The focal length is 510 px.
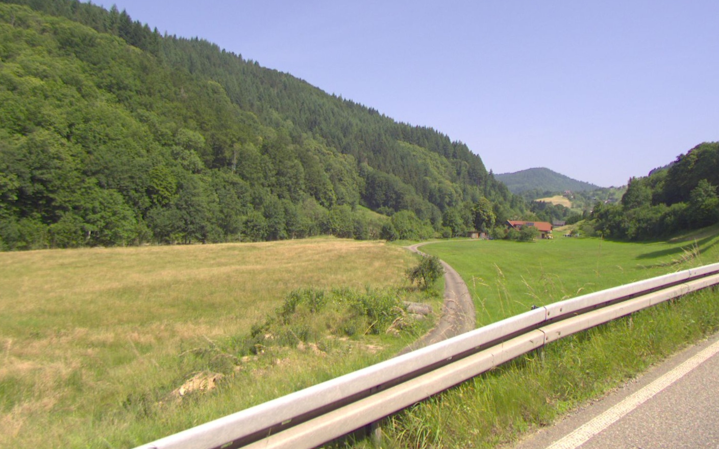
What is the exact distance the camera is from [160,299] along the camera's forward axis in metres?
47.4

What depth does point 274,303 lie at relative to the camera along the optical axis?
2058 inches

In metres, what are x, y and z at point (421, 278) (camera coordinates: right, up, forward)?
(7.71, -6.42, 64.47)

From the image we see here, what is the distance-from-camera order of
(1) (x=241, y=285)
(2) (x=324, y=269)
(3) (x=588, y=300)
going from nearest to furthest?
(3) (x=588, y=300) → (1) (x=241, y=285) → (2) (x=324, y=269)

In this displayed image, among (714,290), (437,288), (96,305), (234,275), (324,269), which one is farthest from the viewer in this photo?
(324,269)

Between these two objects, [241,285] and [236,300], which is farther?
[241,285]

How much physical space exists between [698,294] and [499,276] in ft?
243

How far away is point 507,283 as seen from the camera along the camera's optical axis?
232 ft

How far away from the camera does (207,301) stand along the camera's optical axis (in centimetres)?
4858

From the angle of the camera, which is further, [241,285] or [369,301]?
[241,285]

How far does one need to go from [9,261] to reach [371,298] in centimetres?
6728

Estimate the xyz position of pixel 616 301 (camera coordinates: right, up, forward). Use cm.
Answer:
(2092, -600, 4297)

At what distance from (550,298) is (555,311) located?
9.91m

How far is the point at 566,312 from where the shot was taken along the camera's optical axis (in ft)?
135

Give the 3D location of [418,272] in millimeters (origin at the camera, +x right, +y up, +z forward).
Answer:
(7460, -5933, 65702)

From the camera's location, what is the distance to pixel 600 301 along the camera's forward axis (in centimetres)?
4448

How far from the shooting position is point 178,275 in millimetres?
60005

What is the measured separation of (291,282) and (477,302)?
23.9 meters

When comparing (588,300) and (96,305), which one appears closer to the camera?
(96,305)

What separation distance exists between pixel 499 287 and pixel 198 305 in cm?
3908

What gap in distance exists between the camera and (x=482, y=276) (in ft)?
264

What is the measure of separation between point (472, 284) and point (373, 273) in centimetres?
1504

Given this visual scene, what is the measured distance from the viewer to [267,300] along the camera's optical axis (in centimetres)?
5323
